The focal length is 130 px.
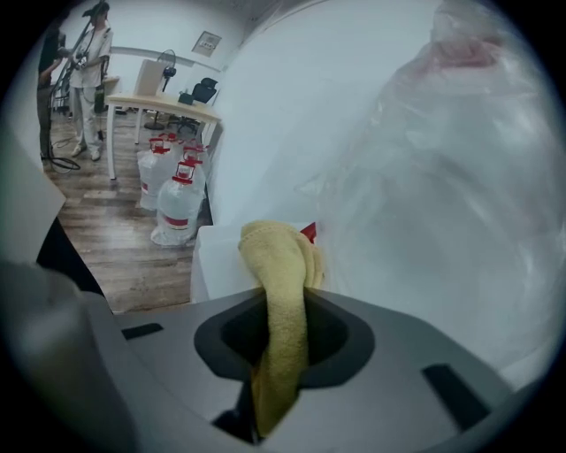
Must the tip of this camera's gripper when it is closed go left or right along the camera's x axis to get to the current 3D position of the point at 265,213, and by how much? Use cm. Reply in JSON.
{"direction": "left", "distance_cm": 7.0}

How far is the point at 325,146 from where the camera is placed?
345 mm

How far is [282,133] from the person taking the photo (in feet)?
1.548

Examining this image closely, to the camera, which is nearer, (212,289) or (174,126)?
(212,289)

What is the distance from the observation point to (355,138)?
285mm

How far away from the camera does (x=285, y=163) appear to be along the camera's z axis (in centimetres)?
46.1

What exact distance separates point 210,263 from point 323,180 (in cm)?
34.0

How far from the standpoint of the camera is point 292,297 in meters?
0.091

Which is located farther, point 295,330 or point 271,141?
point 271,141

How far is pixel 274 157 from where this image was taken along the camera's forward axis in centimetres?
50.4

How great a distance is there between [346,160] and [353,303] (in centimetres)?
33.5

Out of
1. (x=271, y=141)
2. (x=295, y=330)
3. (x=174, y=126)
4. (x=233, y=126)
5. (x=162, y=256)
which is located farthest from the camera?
(x=174, y=126)

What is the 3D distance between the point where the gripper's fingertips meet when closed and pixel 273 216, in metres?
0.404

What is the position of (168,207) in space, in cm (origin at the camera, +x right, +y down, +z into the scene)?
(-67.2, -10.1, 62.8)

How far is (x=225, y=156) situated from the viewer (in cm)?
90.7

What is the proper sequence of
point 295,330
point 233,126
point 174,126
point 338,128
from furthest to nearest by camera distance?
point 174,126, point 233,126, point 338,128, point 295,330

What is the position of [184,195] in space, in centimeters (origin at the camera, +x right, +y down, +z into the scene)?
(-56.4, -16.2, 64.2)

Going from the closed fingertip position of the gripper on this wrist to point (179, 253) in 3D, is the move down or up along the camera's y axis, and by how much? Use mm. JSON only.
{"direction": "down", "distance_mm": 146}

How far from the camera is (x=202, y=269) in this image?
0.324ft

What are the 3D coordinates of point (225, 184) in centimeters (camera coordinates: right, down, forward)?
(-40.5, -27.8, 85.7)

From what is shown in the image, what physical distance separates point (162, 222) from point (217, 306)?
98.8cm

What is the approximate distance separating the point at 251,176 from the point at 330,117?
0.429 meters

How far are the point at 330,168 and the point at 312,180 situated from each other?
0.063 meters

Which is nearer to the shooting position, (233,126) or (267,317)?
(267,317)

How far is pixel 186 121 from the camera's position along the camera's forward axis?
2.070 m

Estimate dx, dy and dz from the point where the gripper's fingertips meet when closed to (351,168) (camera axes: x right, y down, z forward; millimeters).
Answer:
(172, -193, 191)

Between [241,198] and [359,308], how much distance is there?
0.704m
